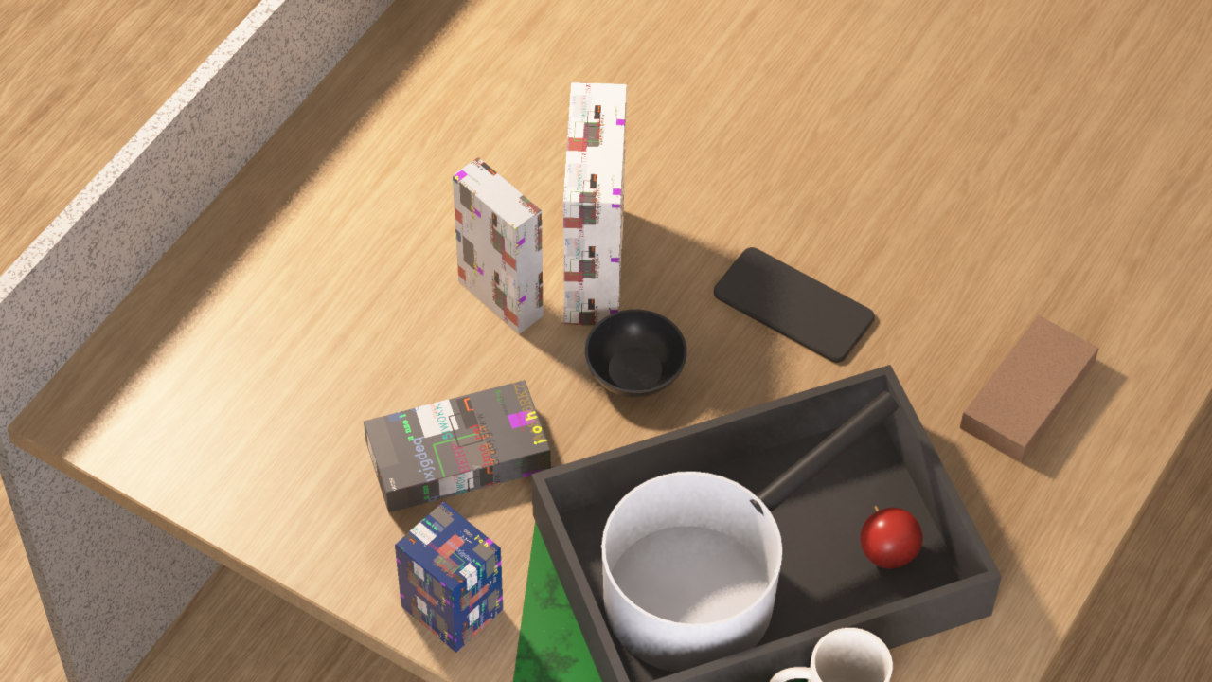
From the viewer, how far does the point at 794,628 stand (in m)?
2.578

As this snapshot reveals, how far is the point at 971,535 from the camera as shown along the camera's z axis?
100.64 inches

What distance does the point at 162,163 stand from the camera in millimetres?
2742

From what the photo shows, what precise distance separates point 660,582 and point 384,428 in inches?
12.47

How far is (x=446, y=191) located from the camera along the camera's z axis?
288.8cm

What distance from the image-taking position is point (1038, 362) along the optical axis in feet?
8.953

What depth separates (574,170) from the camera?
8.662 ft

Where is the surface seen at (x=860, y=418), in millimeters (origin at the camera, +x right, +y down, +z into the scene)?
(245, 74, 2577)

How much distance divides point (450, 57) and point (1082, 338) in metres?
0.772

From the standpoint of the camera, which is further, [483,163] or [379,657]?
[379,657]

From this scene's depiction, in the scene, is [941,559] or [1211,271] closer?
[941,559]

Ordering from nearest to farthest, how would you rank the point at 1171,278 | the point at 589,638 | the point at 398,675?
1. the point at 589,638
2. the point at 1171,278
3. the point at 398,675

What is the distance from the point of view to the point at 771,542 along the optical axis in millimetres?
2558

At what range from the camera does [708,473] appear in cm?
267.9

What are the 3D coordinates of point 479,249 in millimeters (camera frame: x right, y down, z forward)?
(-129, -93, 2727)

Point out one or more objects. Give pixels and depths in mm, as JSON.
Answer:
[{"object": "box", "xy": [594, 202], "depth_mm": 2618}]

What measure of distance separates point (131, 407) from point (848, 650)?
0.776 m

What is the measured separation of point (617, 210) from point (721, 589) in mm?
384
